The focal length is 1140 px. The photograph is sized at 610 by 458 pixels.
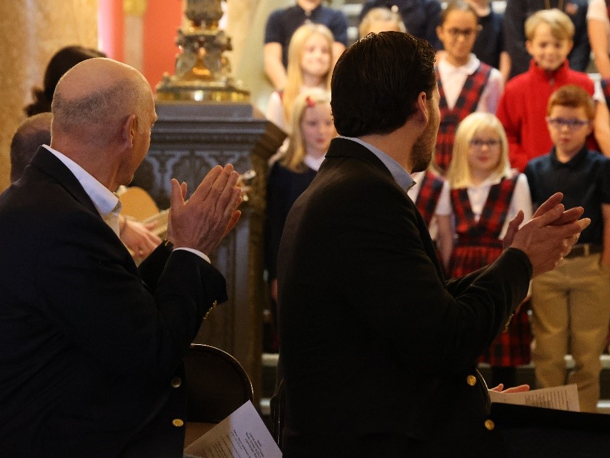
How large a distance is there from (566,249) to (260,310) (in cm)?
271

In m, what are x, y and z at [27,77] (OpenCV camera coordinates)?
(-1.29, -0.71, 5.33)

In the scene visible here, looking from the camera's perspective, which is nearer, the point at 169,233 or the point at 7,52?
the point at 169,233

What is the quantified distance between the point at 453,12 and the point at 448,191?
1.47 metres

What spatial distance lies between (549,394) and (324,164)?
2.45 feet

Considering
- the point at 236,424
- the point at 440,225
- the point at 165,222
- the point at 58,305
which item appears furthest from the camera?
the point at 440,225

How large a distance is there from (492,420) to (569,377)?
303 centimetres

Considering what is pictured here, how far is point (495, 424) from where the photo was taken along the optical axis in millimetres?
2322

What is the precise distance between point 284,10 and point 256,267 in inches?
107

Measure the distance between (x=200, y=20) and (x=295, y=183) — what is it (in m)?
0.86

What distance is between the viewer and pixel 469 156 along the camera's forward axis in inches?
208

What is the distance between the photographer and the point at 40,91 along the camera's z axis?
4.14 meters

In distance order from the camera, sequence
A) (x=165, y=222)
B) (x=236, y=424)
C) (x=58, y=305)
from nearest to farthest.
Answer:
1. (x=58, y=305)
2. (x=236, y=424)
3. (x=165, y=222)

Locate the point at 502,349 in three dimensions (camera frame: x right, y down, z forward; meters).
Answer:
(0.90, 0.55, 5.13)

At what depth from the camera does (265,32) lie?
7340mm

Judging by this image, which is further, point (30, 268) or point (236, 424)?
point (236, 424)

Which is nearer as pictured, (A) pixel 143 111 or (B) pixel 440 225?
(A) pixel 143 111

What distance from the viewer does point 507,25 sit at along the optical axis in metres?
6.97

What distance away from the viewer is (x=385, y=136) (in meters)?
2.42

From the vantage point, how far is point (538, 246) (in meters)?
2.40

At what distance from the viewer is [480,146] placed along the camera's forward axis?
5.24 meters

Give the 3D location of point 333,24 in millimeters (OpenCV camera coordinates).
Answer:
(182, -1302, 7222)

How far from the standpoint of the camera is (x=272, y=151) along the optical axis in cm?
521
